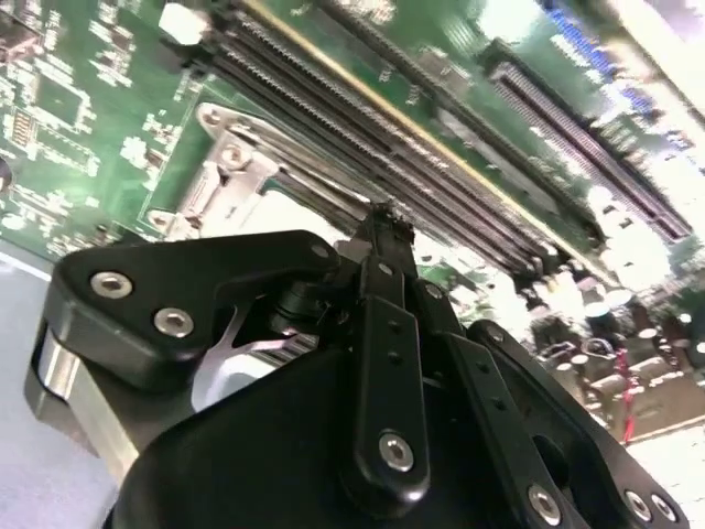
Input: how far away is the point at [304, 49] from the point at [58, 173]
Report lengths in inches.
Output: Close to 4.5 in.
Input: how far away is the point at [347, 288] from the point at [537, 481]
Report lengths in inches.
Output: Close to 2.4 in.
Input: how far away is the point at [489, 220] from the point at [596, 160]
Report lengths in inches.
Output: Close to 1.6 in.
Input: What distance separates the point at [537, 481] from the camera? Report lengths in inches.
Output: Somewhere near 2.7 in.
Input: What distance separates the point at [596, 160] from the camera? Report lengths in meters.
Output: The point at [596, 160] sits about 0.128 m away.
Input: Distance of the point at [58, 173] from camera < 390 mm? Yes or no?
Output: Yes.
